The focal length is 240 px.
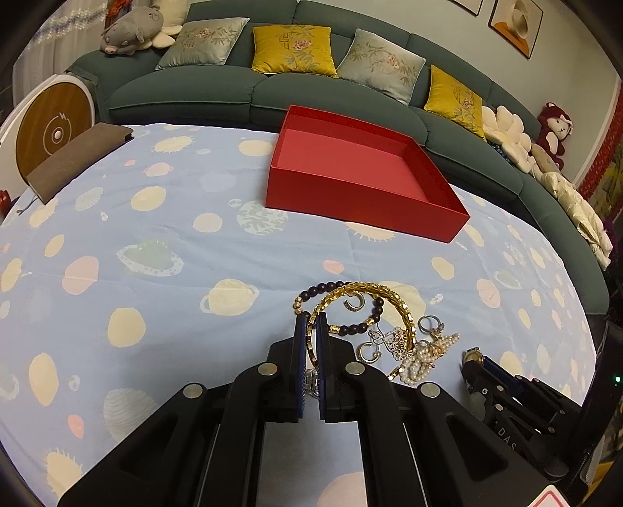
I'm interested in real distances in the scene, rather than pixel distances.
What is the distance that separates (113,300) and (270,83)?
36.19 inches

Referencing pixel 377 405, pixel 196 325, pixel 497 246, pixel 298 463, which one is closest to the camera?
pixel 377 405

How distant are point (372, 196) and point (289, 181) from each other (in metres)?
0.083

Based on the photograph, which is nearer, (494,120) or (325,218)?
(325,218)

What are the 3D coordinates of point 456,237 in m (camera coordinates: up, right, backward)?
(0.035, 0.204, -0.300)

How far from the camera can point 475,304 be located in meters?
0.229

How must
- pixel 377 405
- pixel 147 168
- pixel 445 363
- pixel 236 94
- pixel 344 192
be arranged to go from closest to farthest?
pixel 377 405, pixel 445 363, pixel 344 192, pixel 147 168, pixel 236 94

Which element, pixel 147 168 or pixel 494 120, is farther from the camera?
pixel 494 120

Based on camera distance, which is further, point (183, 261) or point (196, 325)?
point (183, 261)

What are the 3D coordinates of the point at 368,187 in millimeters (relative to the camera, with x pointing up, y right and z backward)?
(73, 54, -223)

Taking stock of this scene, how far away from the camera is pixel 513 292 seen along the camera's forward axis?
0.262 m

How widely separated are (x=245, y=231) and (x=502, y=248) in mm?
409

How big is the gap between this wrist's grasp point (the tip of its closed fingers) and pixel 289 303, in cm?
5.6

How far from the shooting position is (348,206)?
9.56 inches

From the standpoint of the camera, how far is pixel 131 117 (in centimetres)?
67.6

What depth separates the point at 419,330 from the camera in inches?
7.60

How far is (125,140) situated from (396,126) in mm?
877

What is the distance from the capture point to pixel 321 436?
0.414 feet

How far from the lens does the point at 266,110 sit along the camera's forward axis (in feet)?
2.444

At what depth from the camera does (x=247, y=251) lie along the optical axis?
0.206 meters

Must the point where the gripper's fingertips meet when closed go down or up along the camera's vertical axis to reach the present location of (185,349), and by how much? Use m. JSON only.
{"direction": "down", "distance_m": 0.025}

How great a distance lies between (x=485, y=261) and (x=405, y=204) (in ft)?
0.559

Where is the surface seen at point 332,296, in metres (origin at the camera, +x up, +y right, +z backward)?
(-0.021, 0.012, -0.145)

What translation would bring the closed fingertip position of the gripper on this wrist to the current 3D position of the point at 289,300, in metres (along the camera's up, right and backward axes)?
(0.005, -0.018, -0.055)

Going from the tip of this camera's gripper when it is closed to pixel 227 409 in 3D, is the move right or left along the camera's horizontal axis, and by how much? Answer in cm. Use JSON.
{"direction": "left", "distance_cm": 2.3}

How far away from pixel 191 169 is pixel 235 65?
3.751 feet

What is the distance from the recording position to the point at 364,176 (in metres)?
0.337
